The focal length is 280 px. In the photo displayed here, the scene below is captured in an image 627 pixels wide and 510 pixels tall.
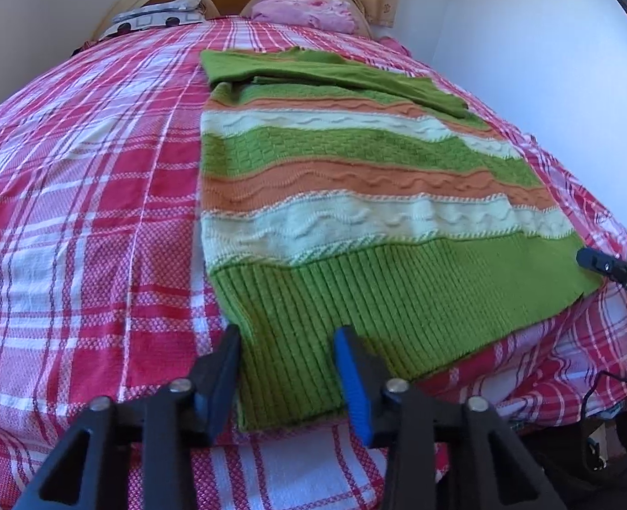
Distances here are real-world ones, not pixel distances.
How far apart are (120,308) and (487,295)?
20.1cm

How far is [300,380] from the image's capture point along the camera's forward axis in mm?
103

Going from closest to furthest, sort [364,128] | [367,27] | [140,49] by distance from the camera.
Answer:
1. [364,128]
2. [140,49]
3. [367,27]

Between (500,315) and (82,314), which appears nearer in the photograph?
(82,314)

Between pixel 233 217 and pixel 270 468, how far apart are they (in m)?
0.125

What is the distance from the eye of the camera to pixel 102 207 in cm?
13.4

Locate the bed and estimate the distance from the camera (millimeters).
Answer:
(67, 205), 128 millimeters

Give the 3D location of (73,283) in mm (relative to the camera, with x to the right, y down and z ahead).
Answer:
(-127, 14, 107)

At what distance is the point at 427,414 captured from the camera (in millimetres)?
63

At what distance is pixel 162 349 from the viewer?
0.104m

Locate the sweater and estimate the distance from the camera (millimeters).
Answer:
(355, 205), 157 millimeters

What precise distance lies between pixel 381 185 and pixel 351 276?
7.9cm

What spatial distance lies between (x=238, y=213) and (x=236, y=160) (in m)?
0.050

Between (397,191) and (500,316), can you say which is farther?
(397,191)

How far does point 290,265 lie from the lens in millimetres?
132

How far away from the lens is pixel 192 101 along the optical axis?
23.8cm

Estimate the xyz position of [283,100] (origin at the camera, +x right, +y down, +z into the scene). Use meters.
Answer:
(-0.026, -0.148, 0.237)

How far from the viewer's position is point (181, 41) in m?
0.573

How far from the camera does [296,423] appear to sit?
0.097 m
